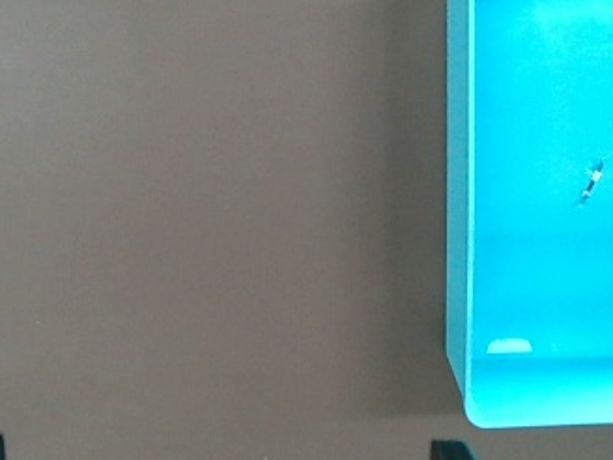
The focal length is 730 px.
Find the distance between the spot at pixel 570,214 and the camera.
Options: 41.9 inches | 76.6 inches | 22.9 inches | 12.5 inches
22.9 inches
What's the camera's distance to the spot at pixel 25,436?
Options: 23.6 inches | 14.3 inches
23.6 inches
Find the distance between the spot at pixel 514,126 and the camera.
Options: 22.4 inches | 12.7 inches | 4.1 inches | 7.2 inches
22.4 inches
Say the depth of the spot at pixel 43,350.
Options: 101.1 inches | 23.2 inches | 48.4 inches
23.2 inches
